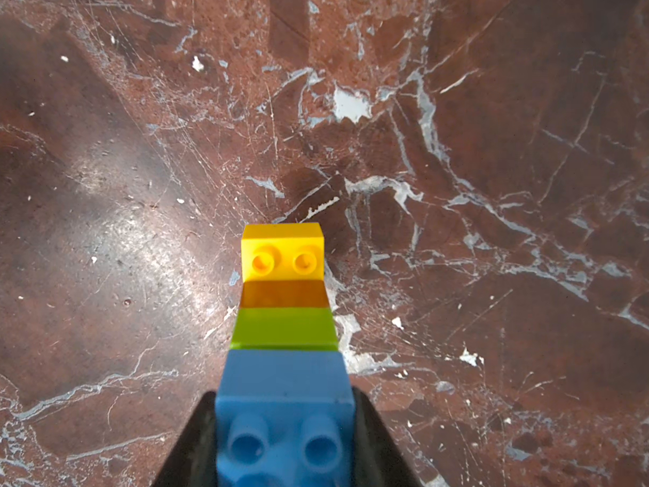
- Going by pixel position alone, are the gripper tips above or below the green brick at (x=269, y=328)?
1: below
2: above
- 1
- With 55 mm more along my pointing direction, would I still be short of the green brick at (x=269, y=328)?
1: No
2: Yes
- 1
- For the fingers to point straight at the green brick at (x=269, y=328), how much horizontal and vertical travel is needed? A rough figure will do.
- Left 5 mm; up 3 mm
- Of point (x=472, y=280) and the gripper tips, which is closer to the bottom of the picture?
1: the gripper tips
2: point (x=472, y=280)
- 1
